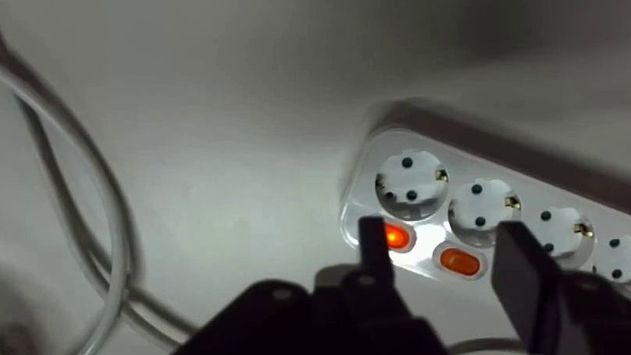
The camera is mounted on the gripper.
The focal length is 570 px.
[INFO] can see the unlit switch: True
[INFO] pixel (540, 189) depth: 12 inches
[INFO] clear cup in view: False
